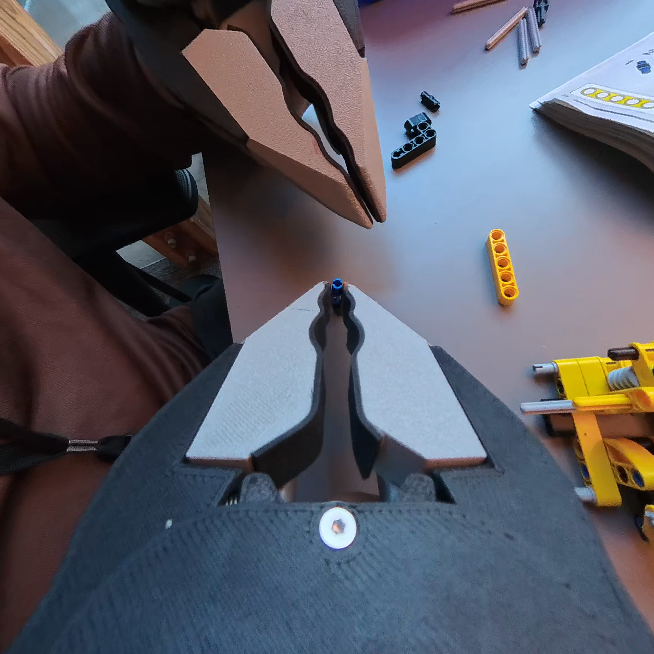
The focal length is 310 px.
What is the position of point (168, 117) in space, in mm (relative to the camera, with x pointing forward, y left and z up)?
(226, 116, 156)

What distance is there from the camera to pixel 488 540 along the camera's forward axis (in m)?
0.05

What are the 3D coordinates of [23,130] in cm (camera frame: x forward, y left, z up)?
(23.9, 23.1, 15.2)

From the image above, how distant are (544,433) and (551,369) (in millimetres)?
27

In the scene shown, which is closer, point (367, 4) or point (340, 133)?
point (340, 133)

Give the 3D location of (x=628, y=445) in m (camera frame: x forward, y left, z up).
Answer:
(0.110, -0.110, -0.042)

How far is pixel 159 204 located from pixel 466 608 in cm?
36.1

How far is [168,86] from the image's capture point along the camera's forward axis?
0.12 m

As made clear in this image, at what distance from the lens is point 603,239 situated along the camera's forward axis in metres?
0.15

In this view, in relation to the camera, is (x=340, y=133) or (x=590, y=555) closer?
(x=590, y=555)

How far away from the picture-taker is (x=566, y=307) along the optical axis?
5.58 inches

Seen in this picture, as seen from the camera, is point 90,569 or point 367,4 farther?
point 367,4

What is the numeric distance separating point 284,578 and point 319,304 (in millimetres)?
83

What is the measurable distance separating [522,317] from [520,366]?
0.079ft

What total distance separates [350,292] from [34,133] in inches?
11.59

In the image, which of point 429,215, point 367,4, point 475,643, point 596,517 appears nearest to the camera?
point 475,643

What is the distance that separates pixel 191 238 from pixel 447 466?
116.4 cm

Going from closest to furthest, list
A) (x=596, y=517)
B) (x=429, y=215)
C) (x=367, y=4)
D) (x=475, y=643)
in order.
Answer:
(x=475, y=643) → (x=596, y=517) → (x=429, y=215) → (x=367, y=4)

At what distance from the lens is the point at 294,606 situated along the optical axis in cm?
4.4

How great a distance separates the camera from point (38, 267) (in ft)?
0.74

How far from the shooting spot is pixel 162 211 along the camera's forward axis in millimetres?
307

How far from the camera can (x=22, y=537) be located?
0.574 ft

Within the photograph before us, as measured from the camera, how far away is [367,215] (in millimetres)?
140
